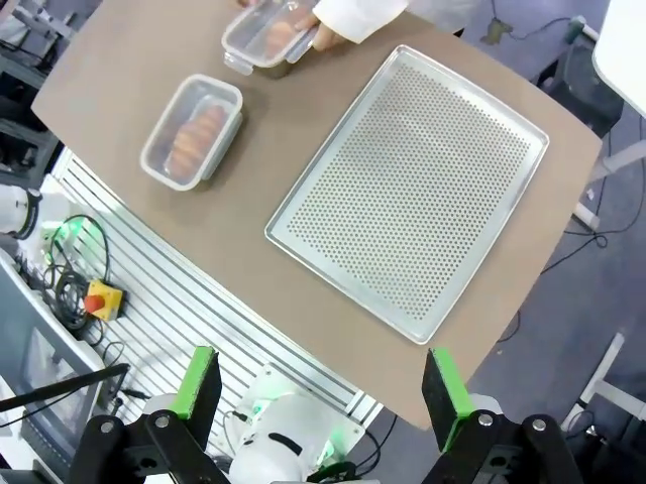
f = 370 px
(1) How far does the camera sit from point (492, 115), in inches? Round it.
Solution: 21 in
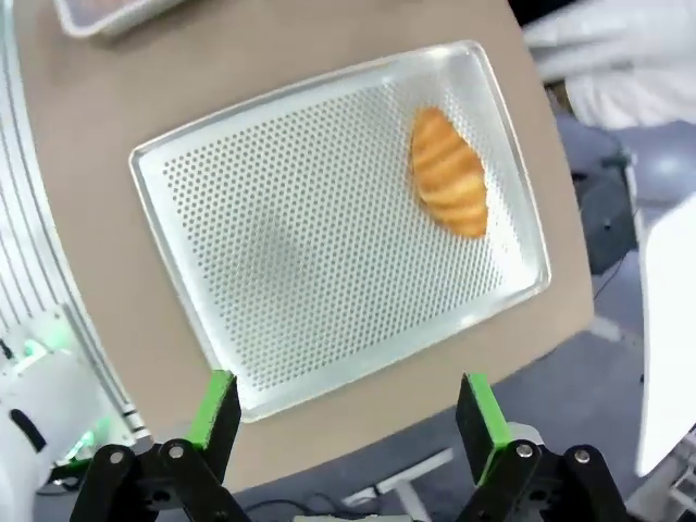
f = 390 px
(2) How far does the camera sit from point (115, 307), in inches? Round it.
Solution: 14 in
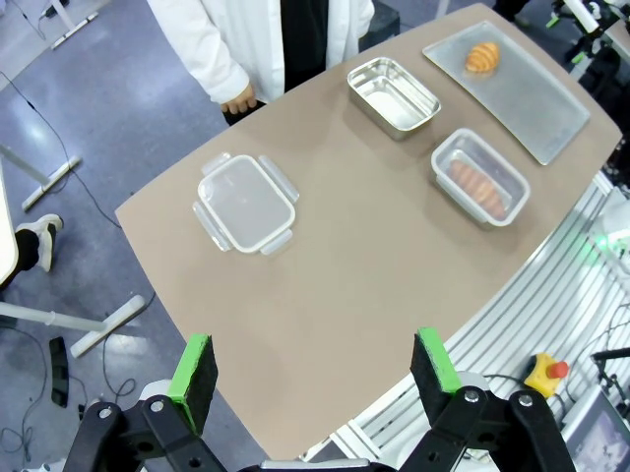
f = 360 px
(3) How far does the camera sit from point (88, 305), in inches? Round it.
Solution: 58 in
